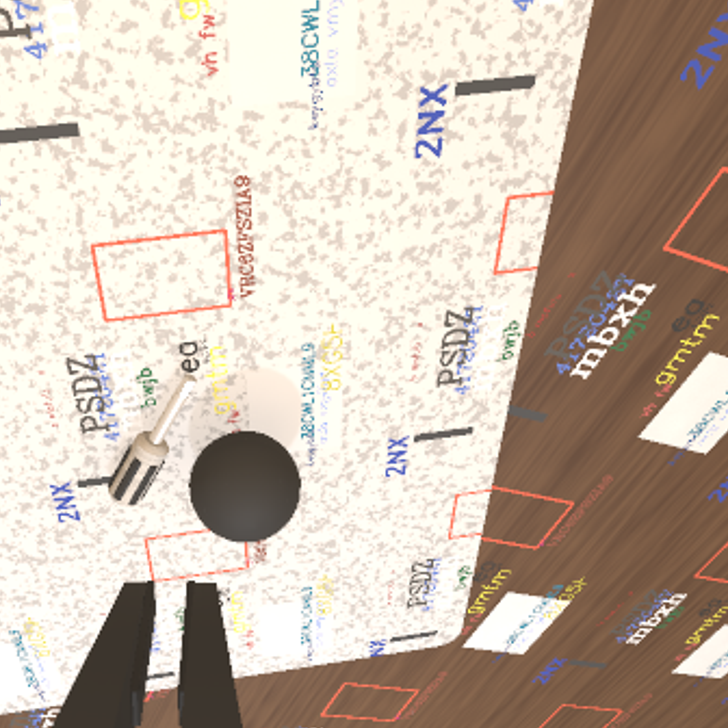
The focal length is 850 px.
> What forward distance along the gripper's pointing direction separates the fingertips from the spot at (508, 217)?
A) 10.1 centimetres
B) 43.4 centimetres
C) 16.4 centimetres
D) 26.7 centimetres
D
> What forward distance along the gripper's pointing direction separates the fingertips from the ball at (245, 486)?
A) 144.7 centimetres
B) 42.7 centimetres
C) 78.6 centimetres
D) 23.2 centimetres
D
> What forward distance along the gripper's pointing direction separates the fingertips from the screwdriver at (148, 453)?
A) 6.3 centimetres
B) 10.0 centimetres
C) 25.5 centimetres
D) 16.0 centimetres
C
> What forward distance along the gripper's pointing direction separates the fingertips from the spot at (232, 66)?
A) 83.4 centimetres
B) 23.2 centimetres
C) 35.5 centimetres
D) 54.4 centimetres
B
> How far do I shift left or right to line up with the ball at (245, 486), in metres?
right by 0.017 metres
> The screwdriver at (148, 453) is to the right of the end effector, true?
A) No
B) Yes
A
